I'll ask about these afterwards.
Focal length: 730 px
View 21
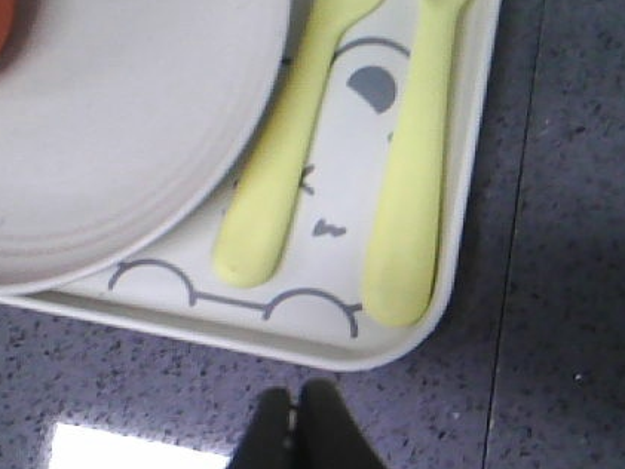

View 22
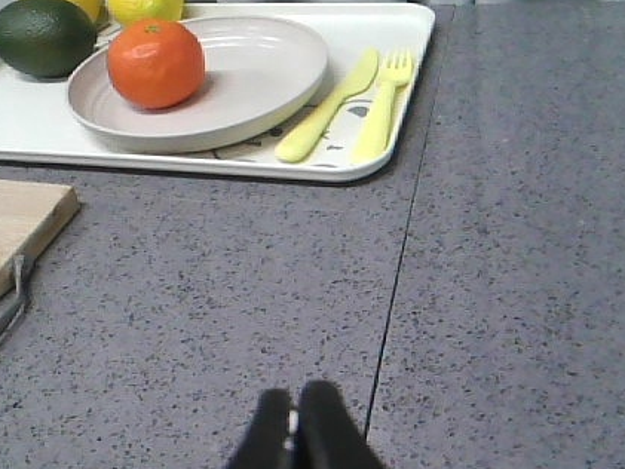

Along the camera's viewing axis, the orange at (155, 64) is 52.1 centimetres out.
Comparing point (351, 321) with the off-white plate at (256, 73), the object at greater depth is the off-white plate at (256, 73).
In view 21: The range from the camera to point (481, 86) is 23.0 centimetres.
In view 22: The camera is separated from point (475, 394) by 32.4 centimetres.
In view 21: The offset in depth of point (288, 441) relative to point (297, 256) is -14.9 centimetres.
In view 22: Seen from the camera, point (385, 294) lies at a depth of 38.0 centimetres.
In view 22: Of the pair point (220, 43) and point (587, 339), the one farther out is point (220, 43).
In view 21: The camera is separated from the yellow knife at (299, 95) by 24.4 centimetres.
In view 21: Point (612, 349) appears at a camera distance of 23.1 centimetres.
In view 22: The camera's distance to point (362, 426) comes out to 31.5 centimetres.
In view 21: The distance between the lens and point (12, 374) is 25.7 centimetres.
